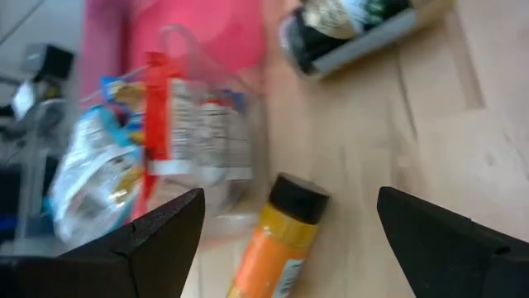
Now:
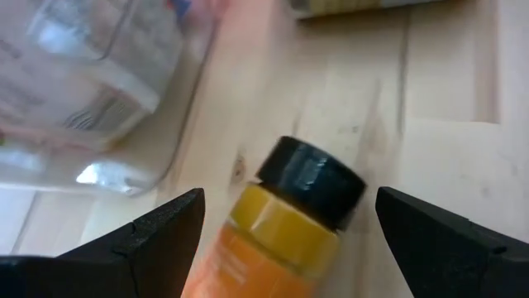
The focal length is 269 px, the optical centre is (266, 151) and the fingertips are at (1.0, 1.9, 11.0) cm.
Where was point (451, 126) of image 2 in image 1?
[450, 119]
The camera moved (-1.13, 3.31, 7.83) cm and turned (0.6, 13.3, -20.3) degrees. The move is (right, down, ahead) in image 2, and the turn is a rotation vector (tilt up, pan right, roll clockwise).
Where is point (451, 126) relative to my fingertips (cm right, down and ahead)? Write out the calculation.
Match in image 1: (450, 119)
Lens distortion: small
Corrected for the turn = (450, 119) rotated by (-0.6, -13.3, 20.3) degrees = (370, 173)
Disparity in x = 370 - 451 = -81 px
Pixels from centre = 370 - 266 = 104 px
Depth = (focal length * move right - pixels from centre * move ahead) / disparity = (269 * (-1.13) - 104 * 7.83) / (-81) = (-303.97 - 814.32) / (-81) = -1118.29 / (-81) = 13.8 cm
Right of the camera = (x - centre x) * depth / focal length = (451 - 266) * 13.8 / 269 = 9.5 cm
Down from the camera = (y - centre y) * depth / focal length = (126 - 151) * 13.8 / 269 = -1.3 cm
From the fingertips = (right, down, depth) - fingertips = (9.5, -1.3, 13.8) - (1.0, 1.9, 11.0) = (8.5, -3.2, 2.8) cm
Would closing now pinch that exact spot? no
